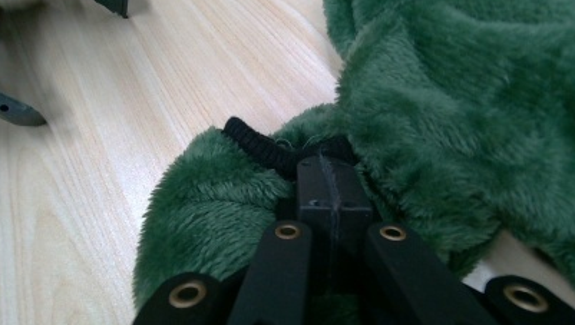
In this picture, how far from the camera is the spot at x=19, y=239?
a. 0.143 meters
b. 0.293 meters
a
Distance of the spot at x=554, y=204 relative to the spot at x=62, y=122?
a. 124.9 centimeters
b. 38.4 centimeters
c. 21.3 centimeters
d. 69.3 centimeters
c
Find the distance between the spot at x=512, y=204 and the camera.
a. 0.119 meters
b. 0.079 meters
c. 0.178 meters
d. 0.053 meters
b
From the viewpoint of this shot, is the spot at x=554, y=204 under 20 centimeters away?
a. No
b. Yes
b
